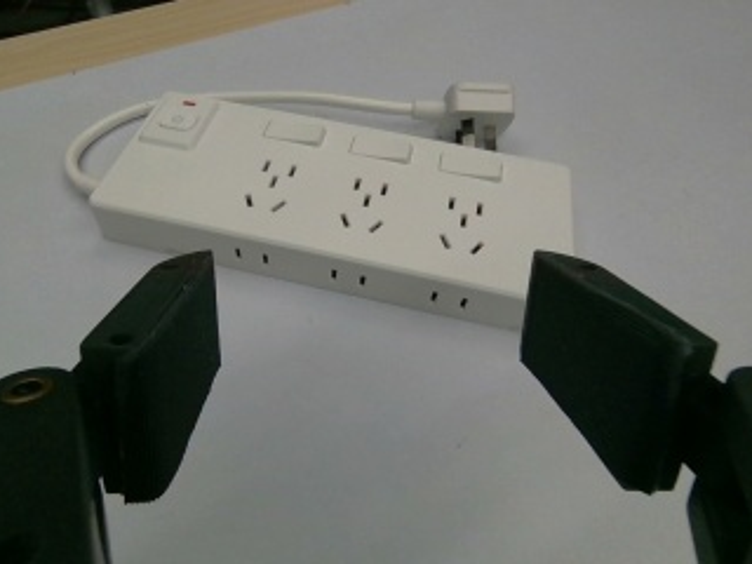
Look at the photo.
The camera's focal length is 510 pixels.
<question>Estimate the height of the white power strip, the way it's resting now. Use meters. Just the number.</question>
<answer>0.027</answer>
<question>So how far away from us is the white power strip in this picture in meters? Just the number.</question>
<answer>0.224</answer>
